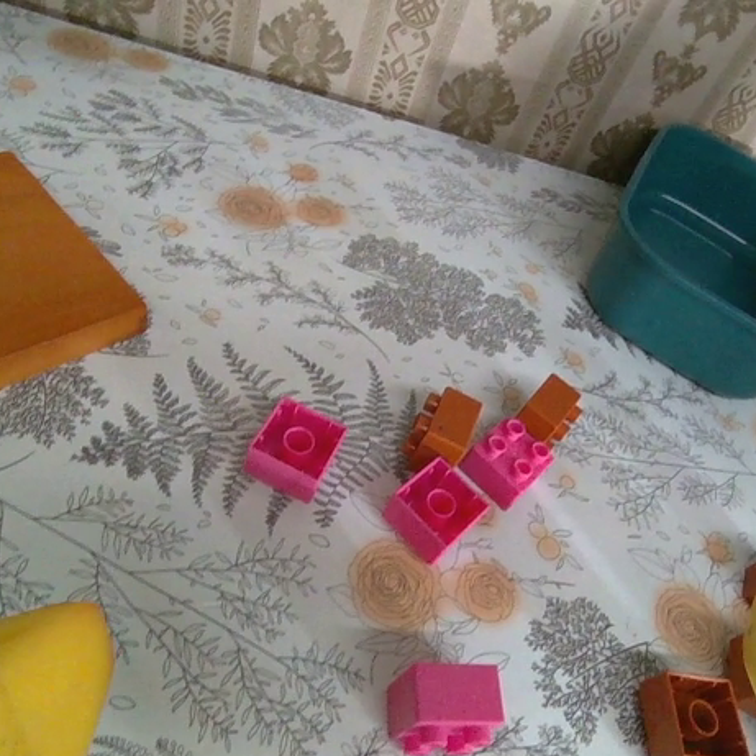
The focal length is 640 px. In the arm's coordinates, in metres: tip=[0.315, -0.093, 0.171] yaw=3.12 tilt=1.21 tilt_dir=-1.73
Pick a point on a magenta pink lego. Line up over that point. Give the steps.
Magenta pink lego: at (443, 705)
Going straight down, the gripper lands: below the picture
Offset right in the picture ≈ 0.050 m
Offset up in the picture ≈ 0.027 m
Picture right, in the arm's axes = (cos(yaw), sin(yaw)) = (cos(3.12), sin(3.12)) = (-1.000, 0.022)
Picture up, in the arm's axes = (-sin(yaw), cos(yaw)) = (-0.022, -1.000)
Move = offset right × picture right + offset up × picture up = 0.050 × (-1.000, 0.022) + 0.027 × (-0.022, -1.000) = (-0.051, -0.026) m
Target = tip + move = (0.315, -0.093) + (-0.051, -0.026) = (0.264, -0.119) m
Length of the move = √((-0.051)² + (-0.026)²) = 0.057 m
Lined up to begin with (within 0.02 m)? 0.057 ≥ 0.02, so no
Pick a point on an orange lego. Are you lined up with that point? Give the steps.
Orange lego: at (443, 430)
Going straight down, the gripper lands: below the picture
Offset right in the picture ≈ 0.053 m
Offset up in the picture ≈ 0.140 m
Picture right, in the arm's axes = (cos(yaw), sin(yaw)) = (cos(3.12), sin(3.12)) = (-1.000, 0.022)
Picture up, in the arm's axes = (-sin(yaw), cos(yaw)) = (-0.022, -1.000)
Move = offset right × picture right + offset up × picture up = 0.053 × (-1.000, 0.022) + 0.140 × (-0.022, -1.000) = (-0.056, -0.139) m
Target = tip + move = (0.315, -0.093) + (-0.056, -0.139) = (0.259, -0.232) m
Length of the move = √((-0.056)² + (-0.139)²) = 0.150 m
Lined up (within 0.02 m)? 0.150 ≥ 0.02, so no
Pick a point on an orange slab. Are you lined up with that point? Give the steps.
Orange slab: at (2, 294)
Going straight down, the gripper lands: below the picture
Offset right in the picture ≈ -0.140 m
Offset up in the picture ≈ 0.172 m
Picture right, in the arm's axes = (cos(yaw), sin(yaw)) = (cos(3.12), sin(3.12)) = (-1.000, 0.022)
Picture up, in the arm's axes = (-sin(yaw), cos(yaw)) = (-0.022, -1.000)
Move = offset right × picture right + offset up × picture up = -0.140 × (-1.000, 0.022) + 0.172 × (-0.022, -1.000) = (0.136, -0.175) m
Target = tip + move = (0.315, -0.093) + (0.136, -0.175) = (0.451, -0.268) m
Length of the move = √(0.136² + (-0.175)²) = 0.222 m
Lined up (within 0.02 m)? 0.222 ≥ 0.02, so no
